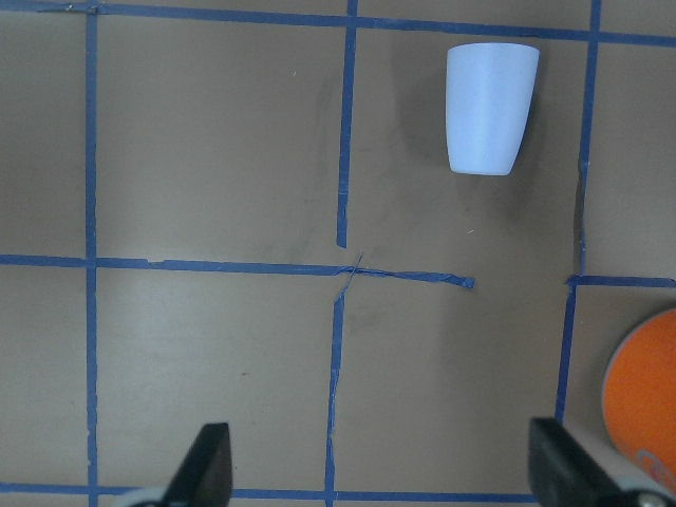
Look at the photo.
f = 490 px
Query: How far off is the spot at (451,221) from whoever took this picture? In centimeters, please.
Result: 48.7
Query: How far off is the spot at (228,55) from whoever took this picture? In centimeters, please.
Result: 46.2
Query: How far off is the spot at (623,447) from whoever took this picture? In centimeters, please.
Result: 47.6
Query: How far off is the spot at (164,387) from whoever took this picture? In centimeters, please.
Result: 49.5
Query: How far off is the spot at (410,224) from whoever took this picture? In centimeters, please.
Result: 48.6
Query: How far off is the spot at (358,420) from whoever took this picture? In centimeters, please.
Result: 50.5
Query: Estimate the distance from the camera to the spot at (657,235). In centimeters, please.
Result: 49.6
